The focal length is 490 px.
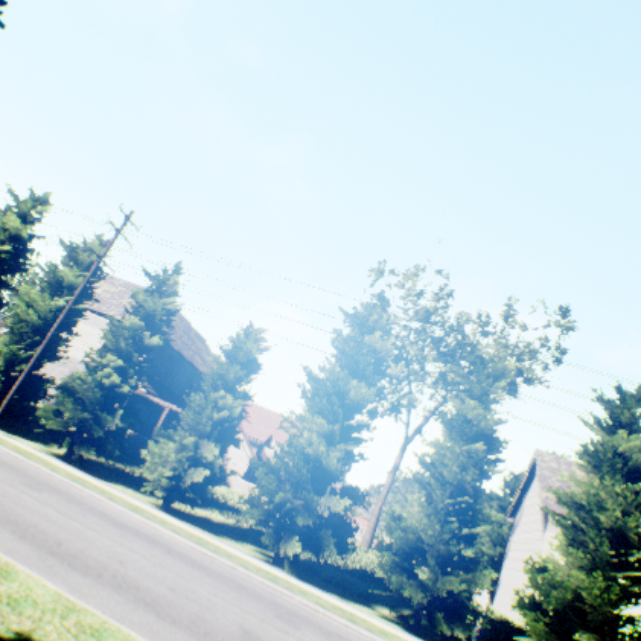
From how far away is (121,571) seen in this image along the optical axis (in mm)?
9583

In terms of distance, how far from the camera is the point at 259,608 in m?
11.5

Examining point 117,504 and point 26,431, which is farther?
point 26,431

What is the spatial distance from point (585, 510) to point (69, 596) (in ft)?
58.1

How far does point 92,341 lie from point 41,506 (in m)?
22.8

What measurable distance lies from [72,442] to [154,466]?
13.8 feet

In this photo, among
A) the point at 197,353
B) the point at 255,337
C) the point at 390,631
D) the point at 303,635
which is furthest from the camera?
the point at 197,353

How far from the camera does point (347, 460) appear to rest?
19950mm

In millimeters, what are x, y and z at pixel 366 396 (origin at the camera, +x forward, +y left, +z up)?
(20516, -1926, -3209)

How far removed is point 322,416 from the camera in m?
21.0

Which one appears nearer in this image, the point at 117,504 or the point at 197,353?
the point at 117,504

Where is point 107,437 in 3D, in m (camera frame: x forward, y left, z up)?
(22.80, 9.93, -5.48)

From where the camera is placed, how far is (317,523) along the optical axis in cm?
1913

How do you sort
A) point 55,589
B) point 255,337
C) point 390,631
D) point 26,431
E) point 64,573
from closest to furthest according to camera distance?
point 55,589, point 64,573, point 390,631, point 255,337, point 26,431

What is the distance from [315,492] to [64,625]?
581 inches

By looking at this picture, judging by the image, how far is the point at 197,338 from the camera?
146ft

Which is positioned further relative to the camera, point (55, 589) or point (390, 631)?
point (390, 631)

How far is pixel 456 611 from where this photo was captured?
17.9 metres

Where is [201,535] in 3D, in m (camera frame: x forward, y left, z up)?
(17.94, 4.34, -7.87)

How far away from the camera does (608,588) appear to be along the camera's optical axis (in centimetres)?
1691

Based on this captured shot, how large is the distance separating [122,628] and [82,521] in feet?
21.5

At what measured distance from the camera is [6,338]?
79.3ft

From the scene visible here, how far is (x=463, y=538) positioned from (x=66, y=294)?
22.5 metres
